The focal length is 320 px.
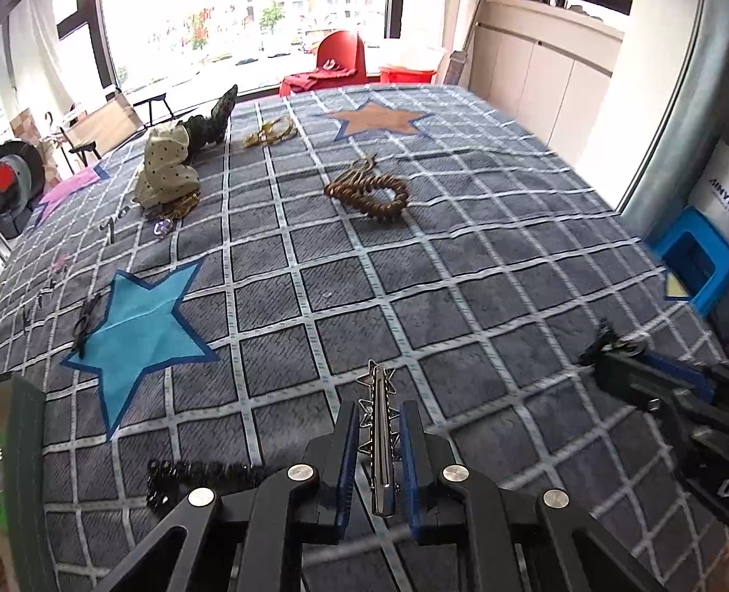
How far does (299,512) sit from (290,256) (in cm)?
16.8

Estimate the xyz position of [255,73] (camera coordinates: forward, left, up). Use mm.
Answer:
(1647, 706, 1444)

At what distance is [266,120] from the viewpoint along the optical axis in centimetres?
36.9

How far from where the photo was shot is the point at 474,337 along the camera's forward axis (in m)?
0.17

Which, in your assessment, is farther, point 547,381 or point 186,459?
point 547,381

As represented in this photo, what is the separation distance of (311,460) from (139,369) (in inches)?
5.52

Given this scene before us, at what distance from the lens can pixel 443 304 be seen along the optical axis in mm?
185

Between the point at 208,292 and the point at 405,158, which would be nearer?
the point at 208,292

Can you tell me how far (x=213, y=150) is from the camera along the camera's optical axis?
0.32 meters

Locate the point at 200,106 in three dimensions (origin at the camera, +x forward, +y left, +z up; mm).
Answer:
(1544, 992, 1171)

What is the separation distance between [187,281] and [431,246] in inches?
6.55

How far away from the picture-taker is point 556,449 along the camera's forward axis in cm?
13.0

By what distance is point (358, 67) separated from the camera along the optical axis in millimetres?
1363

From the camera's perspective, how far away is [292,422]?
142 millimetres

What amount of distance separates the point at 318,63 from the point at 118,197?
66.64 inches

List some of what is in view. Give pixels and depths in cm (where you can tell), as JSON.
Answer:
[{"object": "silver hair clip", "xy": [379, 431], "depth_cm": 11.2}, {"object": "dotted cream pouch", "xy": [166, 165], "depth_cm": 24.1}, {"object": "bed", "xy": [482, 241], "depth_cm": 21.8}, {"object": "gold chain", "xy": [271, 131]}, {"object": "coiled brown bead string", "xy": [371, 191]}, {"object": "black beaded bracelet", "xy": [198, 475]}]

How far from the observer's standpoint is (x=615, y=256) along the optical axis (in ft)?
0.72

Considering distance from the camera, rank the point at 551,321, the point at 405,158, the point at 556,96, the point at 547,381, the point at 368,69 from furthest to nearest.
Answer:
the point at 368,69, the point at 556,96, the point at 405,158, the point at 551,321, the point at 547,381
